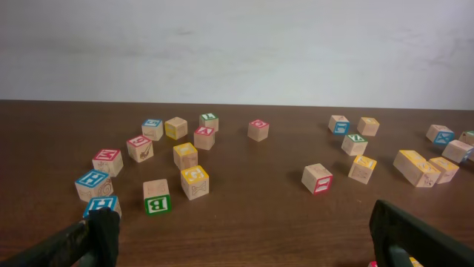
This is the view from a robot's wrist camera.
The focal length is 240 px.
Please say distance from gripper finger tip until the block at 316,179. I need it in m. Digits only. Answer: 0.277
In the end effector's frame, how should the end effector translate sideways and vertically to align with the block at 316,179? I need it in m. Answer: right by 0.114; down by 0.138
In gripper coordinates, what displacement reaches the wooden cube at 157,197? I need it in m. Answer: left by 0.098; down by 0.128; forward by 0.160
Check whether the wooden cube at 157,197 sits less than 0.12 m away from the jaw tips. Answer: No
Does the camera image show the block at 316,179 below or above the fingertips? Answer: Above
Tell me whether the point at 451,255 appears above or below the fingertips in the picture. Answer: Below
